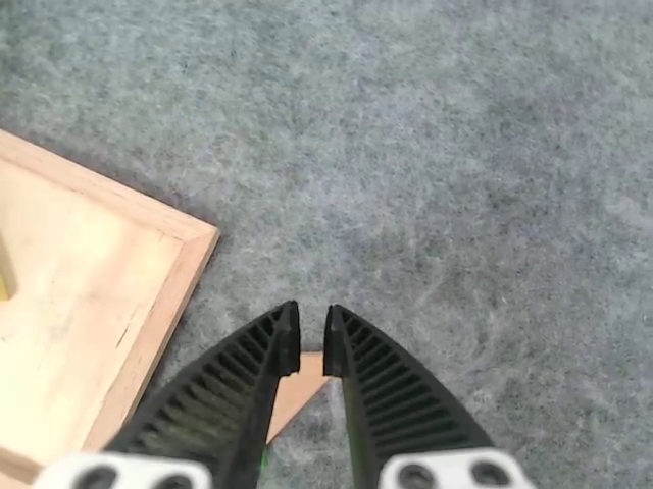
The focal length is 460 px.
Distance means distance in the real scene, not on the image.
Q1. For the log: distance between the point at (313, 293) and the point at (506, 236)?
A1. Roughly 8.7 cm.

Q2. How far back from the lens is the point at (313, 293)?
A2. Roughly 19.0 cm.

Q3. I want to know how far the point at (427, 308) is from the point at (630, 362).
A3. Roughly 9.2 cm.

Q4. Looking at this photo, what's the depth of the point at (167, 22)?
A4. Roughly 19.9 cm.

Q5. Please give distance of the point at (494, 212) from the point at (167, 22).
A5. Roughly 16.3 cm.

